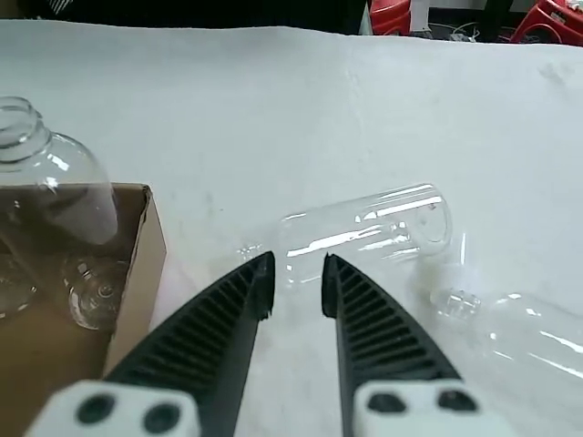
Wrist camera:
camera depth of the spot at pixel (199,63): 349mm.
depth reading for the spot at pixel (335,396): 189mm.
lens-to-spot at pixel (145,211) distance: 185mm.
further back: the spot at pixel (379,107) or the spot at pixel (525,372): The spot at pixel (379,107).
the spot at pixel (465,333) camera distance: 212mm.
